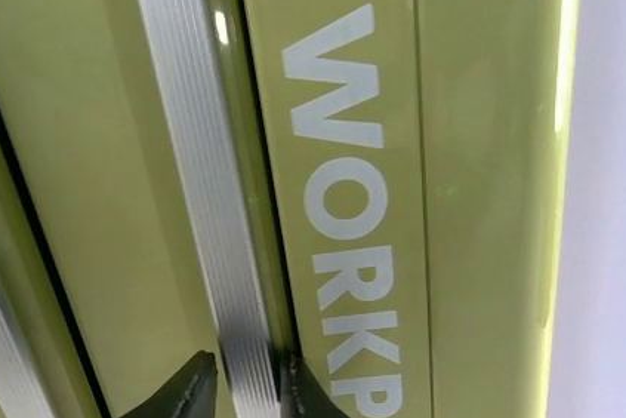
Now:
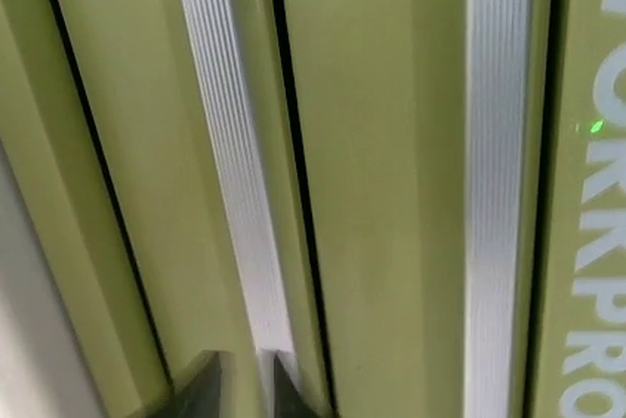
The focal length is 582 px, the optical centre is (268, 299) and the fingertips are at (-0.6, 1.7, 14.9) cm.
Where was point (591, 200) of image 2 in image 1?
[328, 308]
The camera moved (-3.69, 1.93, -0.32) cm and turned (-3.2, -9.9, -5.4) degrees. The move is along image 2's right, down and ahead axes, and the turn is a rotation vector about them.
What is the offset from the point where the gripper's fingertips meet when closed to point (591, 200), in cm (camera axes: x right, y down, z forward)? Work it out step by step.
Same point in image 1: (328, 308)
Lens distortion: small
Corrected for the turn = (328, 308) rotated by (3.2, 9.9, 5.4) degrees = (433, 286)
Parallax in x = 433 - 591 = -158 px
Pixels from centre = 433 - 268 = 165 px
Depth = (focal length * move right - pixels from centre * move ahead) / parallax = (582 * (-3.69) - 165 * (-0.32)) / (-158) = (-2147.58 - (-52.8)) / (-158) = -2094.78 / (-158) = 13.3 cm
Right of the camera = (x - centre x) * depth / focal length = (591 - 268) * 13.3 / 582 = 7.4 cm
Down from the camera = (y - centre y) * depth / focal length = (200 - 299) * 13.3 / 582 = -2.3 cm
From the fingertips = (right, down, depth) - fingertips = (7.4, -2.3, 13.3) - (-0.6, 1.7, 14.9) = (8.0, -4.0, -1.6) cm
Between the fingers? no
